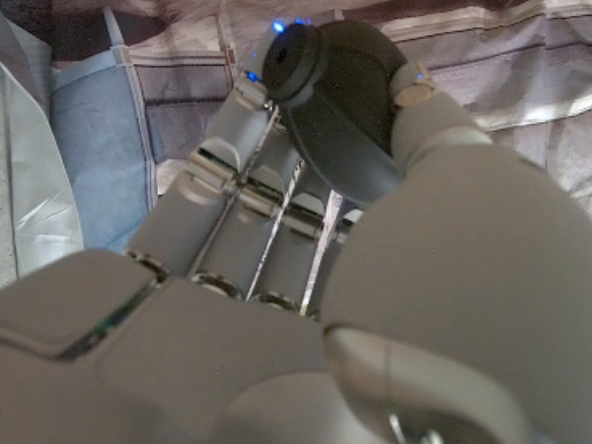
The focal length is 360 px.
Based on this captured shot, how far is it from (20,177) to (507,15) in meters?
0.82

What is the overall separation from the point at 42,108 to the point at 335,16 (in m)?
0.45

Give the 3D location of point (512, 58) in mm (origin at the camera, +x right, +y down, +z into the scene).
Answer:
(369, -257, 600)

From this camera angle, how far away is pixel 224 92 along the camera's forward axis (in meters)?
0.57

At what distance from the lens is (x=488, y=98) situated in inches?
24.05

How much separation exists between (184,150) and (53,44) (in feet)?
0.76

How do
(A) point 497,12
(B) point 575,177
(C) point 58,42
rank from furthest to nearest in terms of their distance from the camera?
(B) point 575,177
(A) point 497,12
(C) point 58,42

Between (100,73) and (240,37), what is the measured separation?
21.6 cm

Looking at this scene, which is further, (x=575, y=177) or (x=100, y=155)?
(x=575, y=177)

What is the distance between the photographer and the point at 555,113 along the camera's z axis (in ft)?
2.05

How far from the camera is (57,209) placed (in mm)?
560

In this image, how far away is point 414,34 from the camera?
0.56m

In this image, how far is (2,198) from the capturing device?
1.786 feet

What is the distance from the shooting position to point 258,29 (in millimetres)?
548

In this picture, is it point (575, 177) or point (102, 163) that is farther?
point (575, 177)

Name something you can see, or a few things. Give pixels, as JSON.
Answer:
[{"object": "air blower", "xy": [338, 97]}]

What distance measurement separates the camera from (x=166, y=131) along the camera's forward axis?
587 mm

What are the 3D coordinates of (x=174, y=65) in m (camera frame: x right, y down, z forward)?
(-0.193, -0.231, 0.573)
